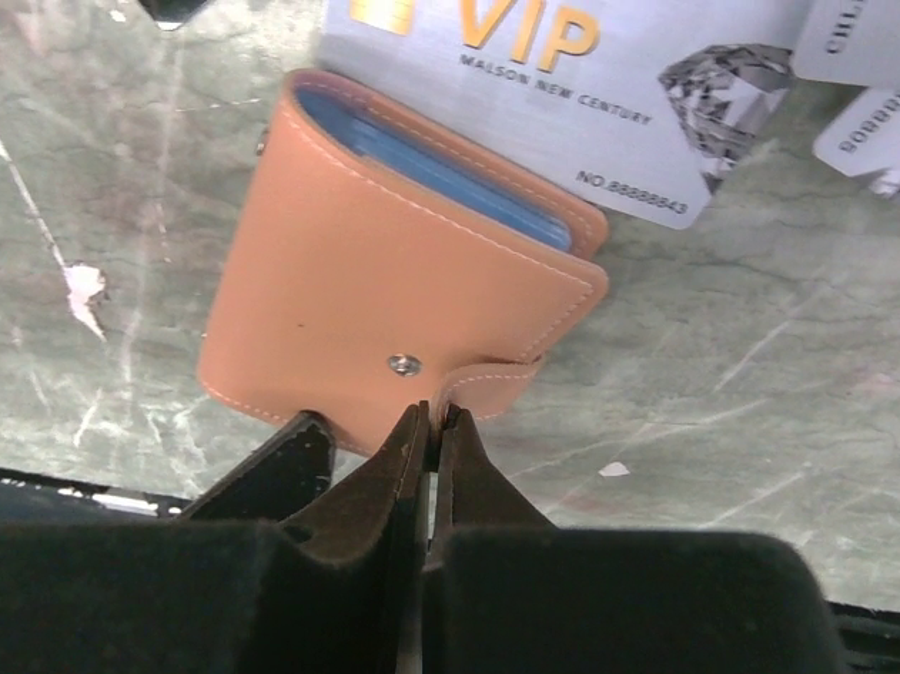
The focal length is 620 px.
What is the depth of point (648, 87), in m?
0.117
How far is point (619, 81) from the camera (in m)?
0.117
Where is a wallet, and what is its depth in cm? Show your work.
Location: (412, 277)
Edges: (239, 225), (559, 339)
Apparent span = sqrt((559 - 239)**2 + (339 - 225)**2) = 340 px
Real span ~ 7.6 cm
Depth = focal length * real span / apparent span = 620 * 7.6 / 340 = 13.9 cm
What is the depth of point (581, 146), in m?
0.128
